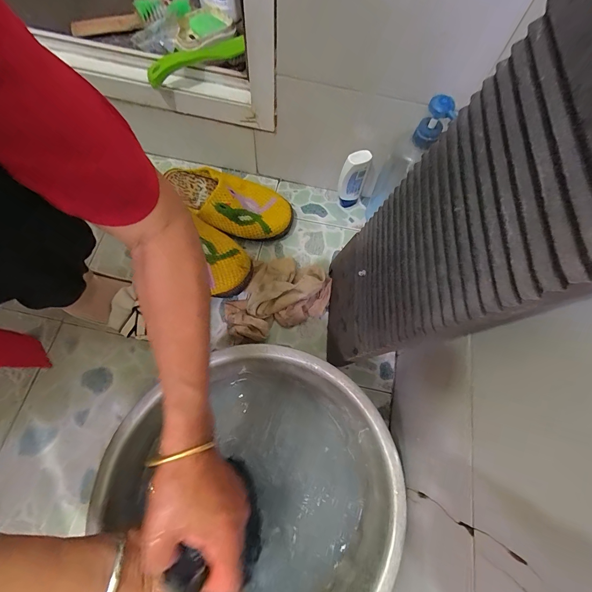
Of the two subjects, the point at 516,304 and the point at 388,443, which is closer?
the point at 516,304

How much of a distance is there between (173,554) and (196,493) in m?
0.051

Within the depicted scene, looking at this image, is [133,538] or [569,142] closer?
[569,142]

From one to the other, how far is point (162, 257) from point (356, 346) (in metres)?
0.260

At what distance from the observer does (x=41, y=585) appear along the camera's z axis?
0.250m

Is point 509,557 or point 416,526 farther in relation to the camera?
point 416,526

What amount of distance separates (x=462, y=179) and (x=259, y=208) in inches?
15.87

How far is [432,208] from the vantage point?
296 mm

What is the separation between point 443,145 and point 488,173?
7.5cm

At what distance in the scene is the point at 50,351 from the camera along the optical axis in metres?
0.519

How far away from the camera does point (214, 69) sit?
0.536m

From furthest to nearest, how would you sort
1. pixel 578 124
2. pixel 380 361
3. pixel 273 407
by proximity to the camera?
pixel 380 361, pixel 273 407, pixel 578 124

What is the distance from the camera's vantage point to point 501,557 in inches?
8.86

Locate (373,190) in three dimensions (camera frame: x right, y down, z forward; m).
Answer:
(0.155, -0.212, 0.627)

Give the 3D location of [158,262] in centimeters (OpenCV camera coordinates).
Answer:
(-11.9, -2.9, 26.9)

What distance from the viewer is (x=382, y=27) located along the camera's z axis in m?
0.300

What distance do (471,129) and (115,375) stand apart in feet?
1.914

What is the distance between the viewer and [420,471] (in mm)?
362

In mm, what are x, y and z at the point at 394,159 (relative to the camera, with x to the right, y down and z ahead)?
(163, -226, 514)

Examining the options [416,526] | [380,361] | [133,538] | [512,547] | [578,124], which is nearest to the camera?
[578,124]

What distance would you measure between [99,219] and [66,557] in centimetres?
29.5

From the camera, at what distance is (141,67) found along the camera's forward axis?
549 mm

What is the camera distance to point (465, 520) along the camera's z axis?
27.3 centimetres
